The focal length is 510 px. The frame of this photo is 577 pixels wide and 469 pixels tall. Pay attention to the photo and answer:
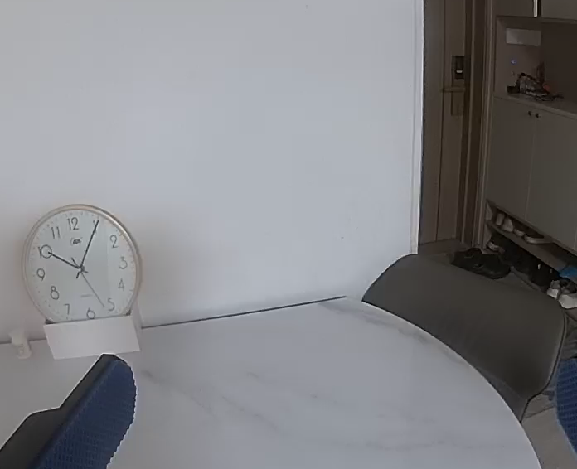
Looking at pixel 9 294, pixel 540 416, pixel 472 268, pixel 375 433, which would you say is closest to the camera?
pixel 375 433

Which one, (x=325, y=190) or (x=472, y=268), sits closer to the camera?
(x=325, y=190)

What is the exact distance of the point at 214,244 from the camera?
1.056 m

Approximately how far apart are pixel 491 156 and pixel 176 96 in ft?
7.419

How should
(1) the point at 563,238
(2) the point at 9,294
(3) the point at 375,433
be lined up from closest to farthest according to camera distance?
(3) the point at 375,433, (2) the point at 9,294, (1) the point at 563,238

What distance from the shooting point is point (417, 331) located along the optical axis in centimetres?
101.0

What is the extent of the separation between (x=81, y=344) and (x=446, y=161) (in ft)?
8.188

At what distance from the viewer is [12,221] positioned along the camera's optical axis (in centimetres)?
94.2

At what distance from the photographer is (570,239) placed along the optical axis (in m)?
2.163

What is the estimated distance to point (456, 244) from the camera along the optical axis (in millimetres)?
3120

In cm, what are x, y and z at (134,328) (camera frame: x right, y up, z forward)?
(-30.9, -18.7, 98.2)

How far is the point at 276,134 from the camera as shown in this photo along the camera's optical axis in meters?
1.001

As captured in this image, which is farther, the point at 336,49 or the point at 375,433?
the point at 336,49

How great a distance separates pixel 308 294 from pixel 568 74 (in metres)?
1.992

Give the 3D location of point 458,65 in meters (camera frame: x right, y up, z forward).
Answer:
(0.969, 0.979, 2.738)

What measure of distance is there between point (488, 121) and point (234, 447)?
8.111ft

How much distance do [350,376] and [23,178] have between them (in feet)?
2.406

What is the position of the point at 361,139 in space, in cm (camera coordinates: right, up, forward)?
(14.9, 19.7, 104.6)

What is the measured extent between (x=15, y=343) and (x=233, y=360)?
1.553 ft

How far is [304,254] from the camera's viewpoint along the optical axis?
3.665 feet

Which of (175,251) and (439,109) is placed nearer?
(175,251)

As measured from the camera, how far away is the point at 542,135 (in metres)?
2.249

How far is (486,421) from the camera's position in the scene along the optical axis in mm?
755
